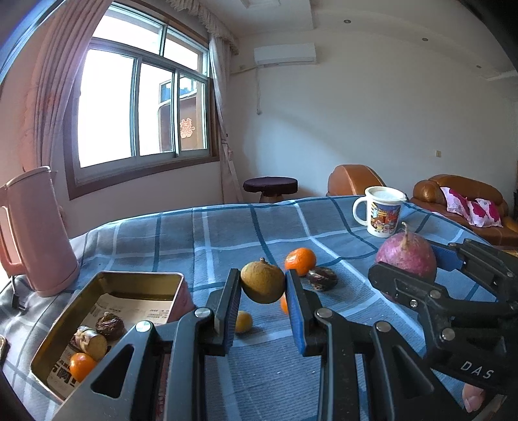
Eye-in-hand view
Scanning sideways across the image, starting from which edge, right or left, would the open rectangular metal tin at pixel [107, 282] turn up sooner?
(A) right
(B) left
(B) left
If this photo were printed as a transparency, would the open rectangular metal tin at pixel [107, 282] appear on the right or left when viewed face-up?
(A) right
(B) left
(B) left
